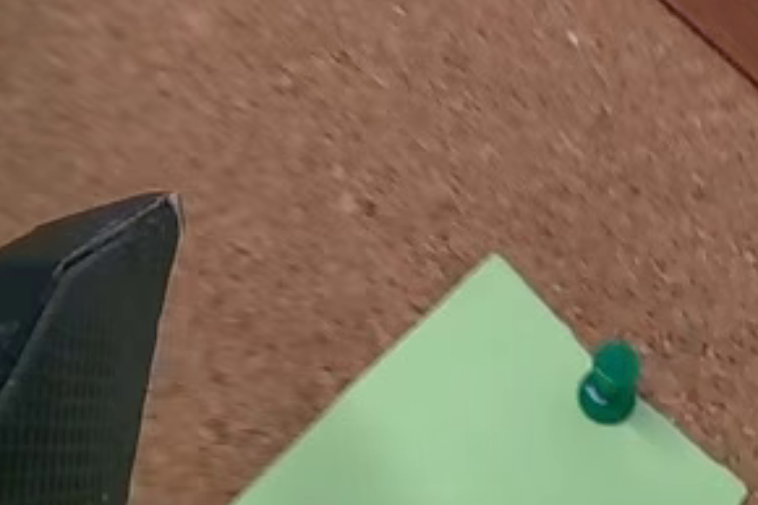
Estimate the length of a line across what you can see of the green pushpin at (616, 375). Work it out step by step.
True span ≈ 1.2 cm
Opposite edges: (594, 422), (631, 347)
Apparent span = sqrt((631 - 594)^2 + (422 - 347)^2) = 84 px
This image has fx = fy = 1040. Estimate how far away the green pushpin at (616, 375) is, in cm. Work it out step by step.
Distance = focal length * true span / apparent span = 1040 * 1.2 / 84 = 14.9 cm
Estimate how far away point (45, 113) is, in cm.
18.4
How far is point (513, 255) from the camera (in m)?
0.17
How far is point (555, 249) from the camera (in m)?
0.17
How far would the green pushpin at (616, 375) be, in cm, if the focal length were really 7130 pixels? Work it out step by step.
Distance = focal length * true span / apparent span = 7130 * 1.2 / 84 = 101.9 cm
